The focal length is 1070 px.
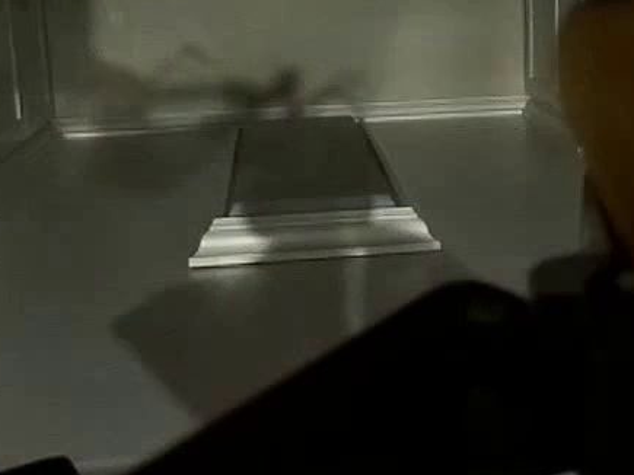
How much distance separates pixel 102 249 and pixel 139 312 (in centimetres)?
42.3

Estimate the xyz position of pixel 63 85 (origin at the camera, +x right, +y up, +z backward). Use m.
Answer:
(-0.844, 0.520, -3.709)

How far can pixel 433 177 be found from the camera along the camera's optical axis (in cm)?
292.0

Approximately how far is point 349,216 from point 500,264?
34.0cm

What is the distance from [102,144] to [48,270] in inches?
54.84

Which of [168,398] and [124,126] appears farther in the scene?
[124,126]

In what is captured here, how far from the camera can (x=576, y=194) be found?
2.692 meters

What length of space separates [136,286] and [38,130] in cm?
158.9

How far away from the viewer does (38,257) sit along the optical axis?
232.6cm

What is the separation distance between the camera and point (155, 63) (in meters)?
3.734

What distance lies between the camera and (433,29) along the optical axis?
382.0cm

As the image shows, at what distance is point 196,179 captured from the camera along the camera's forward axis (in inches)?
117.02

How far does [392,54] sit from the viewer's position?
382.3 cm

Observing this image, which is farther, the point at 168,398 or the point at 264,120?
the point at 264,120

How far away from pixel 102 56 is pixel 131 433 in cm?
243.7

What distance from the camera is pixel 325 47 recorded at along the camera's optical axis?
12.436 ft

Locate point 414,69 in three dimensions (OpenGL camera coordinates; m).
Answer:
(0.356, 0.614, -3.844)

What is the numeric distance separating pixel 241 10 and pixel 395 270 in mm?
1880

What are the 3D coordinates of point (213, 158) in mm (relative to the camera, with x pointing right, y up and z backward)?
(-305, 244, -3278)

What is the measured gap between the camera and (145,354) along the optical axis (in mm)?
1759
